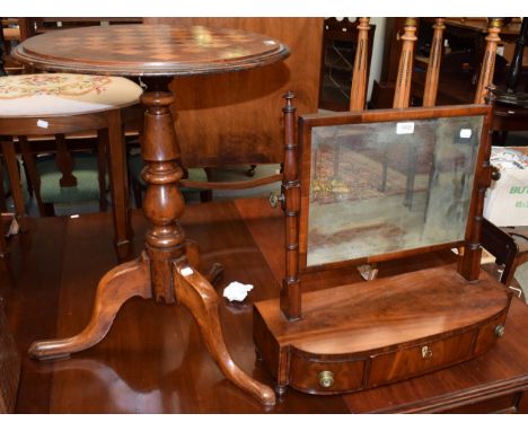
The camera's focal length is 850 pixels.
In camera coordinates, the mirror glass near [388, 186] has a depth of 1.81m.
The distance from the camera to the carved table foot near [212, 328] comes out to 1.81m.
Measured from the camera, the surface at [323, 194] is 1.75m away.
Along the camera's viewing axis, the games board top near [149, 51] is 1.64m out.
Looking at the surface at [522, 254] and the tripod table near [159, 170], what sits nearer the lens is the tripod table near [159, 170].
